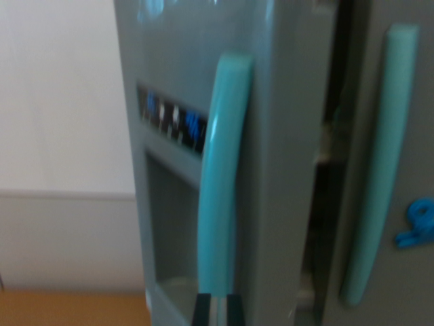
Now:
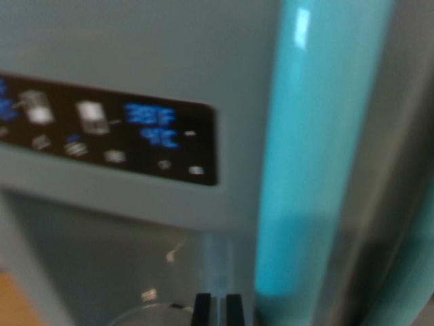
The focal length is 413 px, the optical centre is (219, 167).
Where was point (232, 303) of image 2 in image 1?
on the gripper
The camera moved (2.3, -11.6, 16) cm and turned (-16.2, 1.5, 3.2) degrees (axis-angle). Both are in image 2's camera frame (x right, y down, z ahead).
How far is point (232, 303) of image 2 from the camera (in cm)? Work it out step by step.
Same point in image 1: it moves with the camera, so can't triangulate
Depth ≈ 13.7 cm
